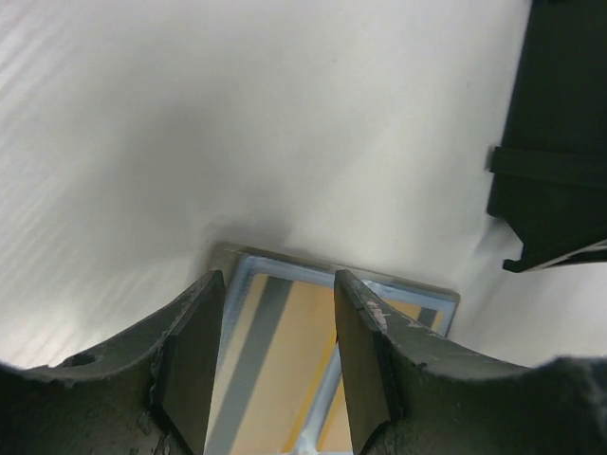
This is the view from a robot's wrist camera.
- Straight-line distance, the surface at (501,191) to the surface at (193,185)? I need it in meters. Leave out the unit.
= 0.171
- Q: distance between the surface at (509,237) and the surface at (518,167)? I need it in meters. Leave out the unit.
= 0.061
- Okay, the surface at (35,169) versus the surface at (518,167): which one's closer to the camera?
= surface at (35,169)
- For this photo, is the surface at (193,185) or the surface at (518,54) closer to the camera?
= surface at (193,185)
- Distance, the surface at (207,386) to the surface at (35,169)? I need it in meters. Leave out the unit.
= 0.085
